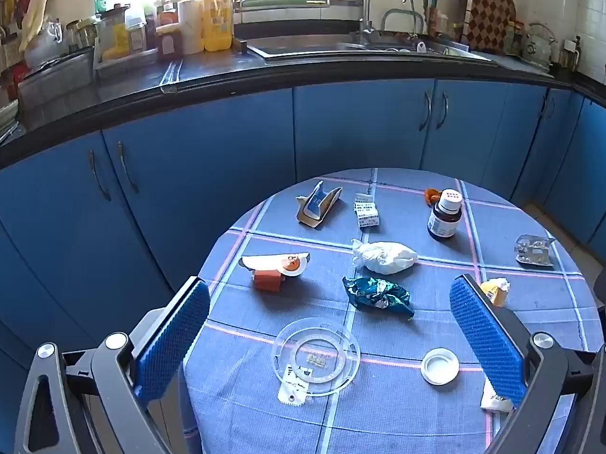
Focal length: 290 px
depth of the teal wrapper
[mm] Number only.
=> 309
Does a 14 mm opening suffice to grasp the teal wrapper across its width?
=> no
